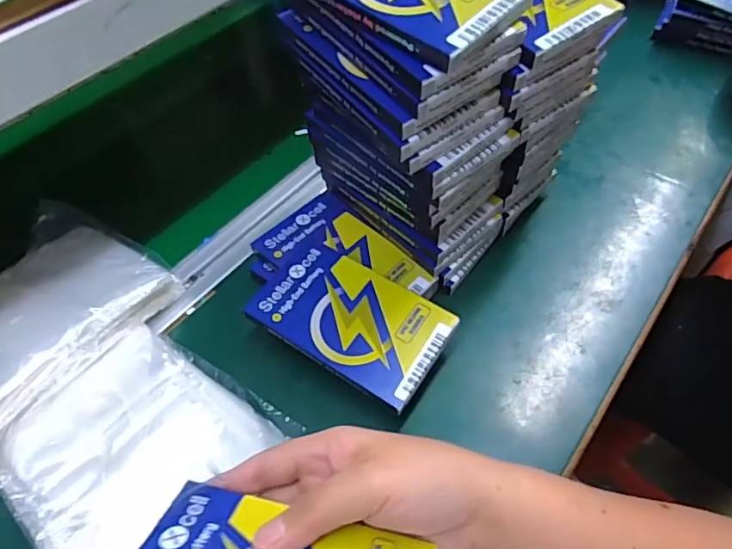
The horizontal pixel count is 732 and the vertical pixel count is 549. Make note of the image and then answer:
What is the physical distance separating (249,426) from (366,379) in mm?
83

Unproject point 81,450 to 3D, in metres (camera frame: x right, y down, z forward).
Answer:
(-0.176, 0.109, 0.349)

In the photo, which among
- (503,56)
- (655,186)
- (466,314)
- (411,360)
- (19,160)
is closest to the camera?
(503,56)

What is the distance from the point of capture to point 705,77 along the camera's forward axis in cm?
56.2

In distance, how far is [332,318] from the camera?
1.239 feet

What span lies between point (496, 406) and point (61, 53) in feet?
1.138

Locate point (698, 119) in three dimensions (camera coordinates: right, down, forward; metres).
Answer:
(0.339, -0.158, 0.516)

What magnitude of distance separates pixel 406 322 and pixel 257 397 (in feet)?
0.390

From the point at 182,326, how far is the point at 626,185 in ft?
1.313

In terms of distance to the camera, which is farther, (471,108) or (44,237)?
(44,237)

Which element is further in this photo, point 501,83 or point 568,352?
point 568,352

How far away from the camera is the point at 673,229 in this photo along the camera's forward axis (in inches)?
16.81

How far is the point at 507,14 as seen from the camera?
11.08 inches

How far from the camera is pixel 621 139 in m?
0.504

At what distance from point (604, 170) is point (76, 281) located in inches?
17.93

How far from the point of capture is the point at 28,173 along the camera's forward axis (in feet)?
1.939

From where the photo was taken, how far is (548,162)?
1.444ft

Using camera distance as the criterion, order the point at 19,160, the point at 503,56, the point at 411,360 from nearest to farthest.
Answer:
the point at 503,56
the point at 411,360
the point at 19,160

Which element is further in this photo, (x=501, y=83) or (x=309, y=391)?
(x=309, y=391)

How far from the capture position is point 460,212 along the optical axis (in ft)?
1.279

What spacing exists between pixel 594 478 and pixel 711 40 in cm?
74.2

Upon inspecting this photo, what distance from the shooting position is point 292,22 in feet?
1.144

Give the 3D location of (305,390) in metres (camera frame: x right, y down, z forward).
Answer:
(-0.043, 0.083, 0.392)
